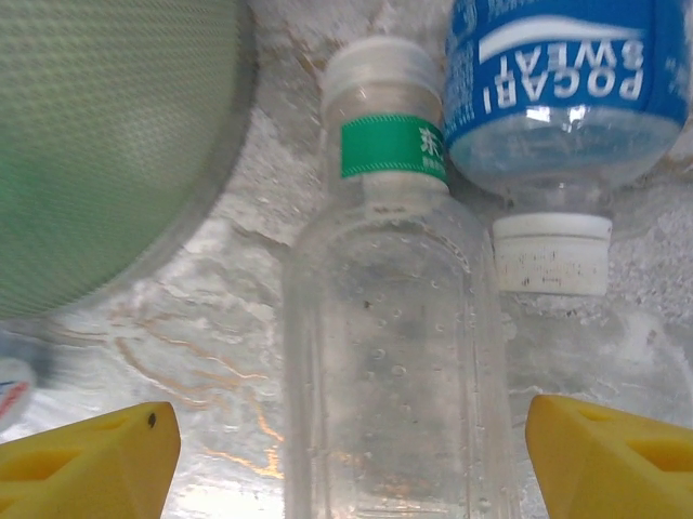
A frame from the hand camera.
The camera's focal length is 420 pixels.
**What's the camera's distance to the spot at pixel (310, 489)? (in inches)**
Approx. 6.4 in

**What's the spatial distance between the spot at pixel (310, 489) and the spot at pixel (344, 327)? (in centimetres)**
Approx. 6.4 cm

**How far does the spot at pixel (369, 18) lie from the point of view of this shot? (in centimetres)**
Approx. 17.6 cm

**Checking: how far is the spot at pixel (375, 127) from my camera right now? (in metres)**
Approx. 0.128 m

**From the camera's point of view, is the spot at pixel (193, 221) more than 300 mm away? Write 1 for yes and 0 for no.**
0

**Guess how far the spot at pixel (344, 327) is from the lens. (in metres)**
Approx. 0.165 m

